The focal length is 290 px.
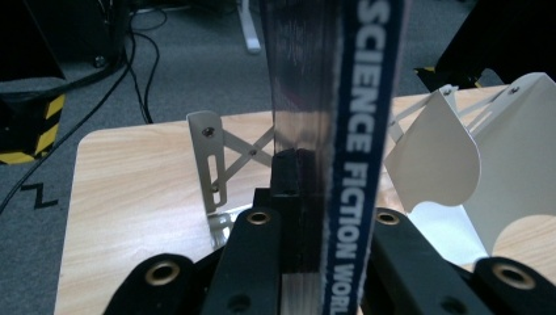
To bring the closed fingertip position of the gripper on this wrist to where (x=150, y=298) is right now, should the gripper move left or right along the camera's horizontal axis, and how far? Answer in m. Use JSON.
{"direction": "left", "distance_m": 0.033}

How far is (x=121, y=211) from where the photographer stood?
32.2cm

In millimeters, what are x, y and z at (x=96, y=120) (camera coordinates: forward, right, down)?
(1129, -727, -152)

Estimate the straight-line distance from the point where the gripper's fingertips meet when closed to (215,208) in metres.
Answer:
0.23

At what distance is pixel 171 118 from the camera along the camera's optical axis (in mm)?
1175

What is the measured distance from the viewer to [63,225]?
35.07 inches

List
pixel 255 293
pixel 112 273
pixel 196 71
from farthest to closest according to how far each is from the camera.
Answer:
pixel 196 71
pixel 112 273
pixel 255 293

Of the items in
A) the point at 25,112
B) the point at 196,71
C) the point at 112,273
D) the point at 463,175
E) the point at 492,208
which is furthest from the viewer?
the point at 196,71

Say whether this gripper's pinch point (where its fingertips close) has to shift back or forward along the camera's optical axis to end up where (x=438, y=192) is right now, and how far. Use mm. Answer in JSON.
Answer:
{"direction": "forward", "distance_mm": 171}

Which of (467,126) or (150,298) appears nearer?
(150,298)

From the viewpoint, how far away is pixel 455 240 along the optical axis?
35.0 cm

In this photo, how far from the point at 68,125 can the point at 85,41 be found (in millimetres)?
383

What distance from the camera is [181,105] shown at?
1.22m

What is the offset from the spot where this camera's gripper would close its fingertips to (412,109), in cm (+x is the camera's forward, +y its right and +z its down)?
(18.2, 13.0, -5.8)

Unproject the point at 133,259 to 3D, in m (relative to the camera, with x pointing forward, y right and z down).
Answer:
(0.297, -0.152, 0.106)

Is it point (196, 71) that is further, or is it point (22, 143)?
point (196, 71)

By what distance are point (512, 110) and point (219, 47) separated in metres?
1.39

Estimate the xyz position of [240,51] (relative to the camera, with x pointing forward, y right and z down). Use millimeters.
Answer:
(1469, -195, -550)

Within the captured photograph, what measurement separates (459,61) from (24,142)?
1.88 meters

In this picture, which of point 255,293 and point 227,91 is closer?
point 255,293

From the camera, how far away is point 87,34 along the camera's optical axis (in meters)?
1.18

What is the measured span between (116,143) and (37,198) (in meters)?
0.82

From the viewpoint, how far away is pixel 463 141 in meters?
0.24

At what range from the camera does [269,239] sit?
6.7 centimetres

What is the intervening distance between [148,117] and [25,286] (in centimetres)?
66.9

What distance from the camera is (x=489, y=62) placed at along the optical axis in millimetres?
1290

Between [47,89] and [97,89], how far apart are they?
0.18 meters
